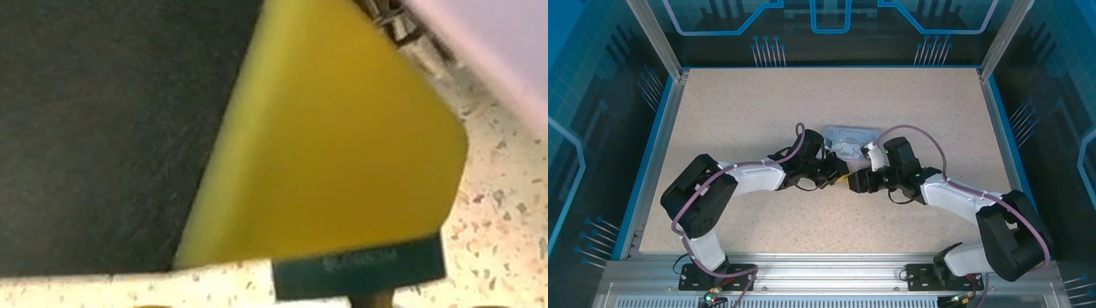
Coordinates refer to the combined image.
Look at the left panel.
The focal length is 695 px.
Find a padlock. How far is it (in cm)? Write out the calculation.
Pixel: (359, 270)
Endpoints: (275, 286), (442, 257)
Apparent size = sqrt((442 - 275)^2 + (286 - 257)^2) = 169 px
Physical size: about 2.3 cm
Depth = focal length * physical size / apparent size = 695 * 2.3 / 169 = 9.5 cm
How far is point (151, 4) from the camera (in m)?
0.072
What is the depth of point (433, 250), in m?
0.094
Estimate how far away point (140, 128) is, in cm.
7.1
